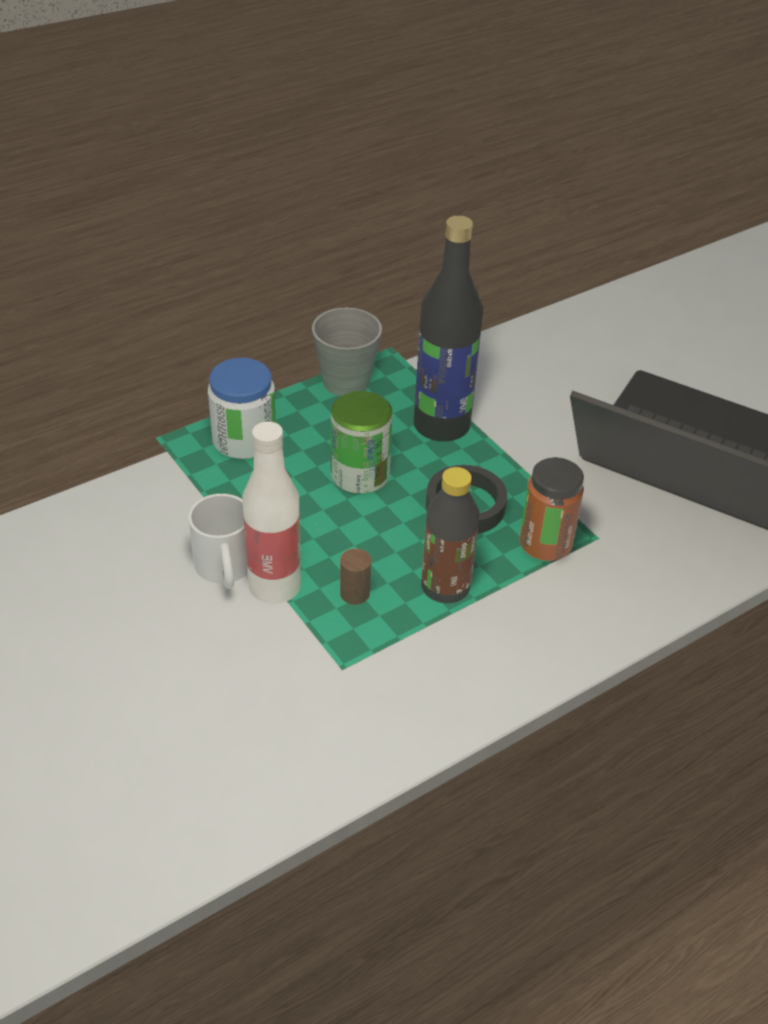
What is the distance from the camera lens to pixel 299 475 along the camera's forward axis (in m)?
1.49

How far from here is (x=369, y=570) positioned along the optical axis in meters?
1.32

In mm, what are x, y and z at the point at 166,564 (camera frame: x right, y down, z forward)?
(-252, 61, 1381)

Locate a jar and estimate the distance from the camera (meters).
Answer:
(239, 404), 1.448 meters

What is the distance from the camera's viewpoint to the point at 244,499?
4.122 feet

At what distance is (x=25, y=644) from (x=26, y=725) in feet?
0.35

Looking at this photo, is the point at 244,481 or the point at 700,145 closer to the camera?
the point at 244,481

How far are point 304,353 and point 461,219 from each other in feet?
5.68

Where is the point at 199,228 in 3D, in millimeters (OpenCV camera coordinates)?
(-539, -829, 3477)

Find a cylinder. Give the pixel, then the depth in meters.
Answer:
(355, 576), 1.312 meters

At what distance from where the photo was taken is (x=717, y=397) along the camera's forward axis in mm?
1613

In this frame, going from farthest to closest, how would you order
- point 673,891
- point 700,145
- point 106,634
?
point 700,145 > point 673,891 > point 106,634

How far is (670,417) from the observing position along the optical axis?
158.0 cm

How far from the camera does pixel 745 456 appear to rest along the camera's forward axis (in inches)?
50.71

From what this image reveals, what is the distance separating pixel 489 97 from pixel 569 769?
8.917 ft

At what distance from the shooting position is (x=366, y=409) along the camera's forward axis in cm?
141.8

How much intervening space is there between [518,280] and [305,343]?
66.4 centimetres

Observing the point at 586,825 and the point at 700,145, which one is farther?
the point at 700,145

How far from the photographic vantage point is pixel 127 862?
3.652 ft
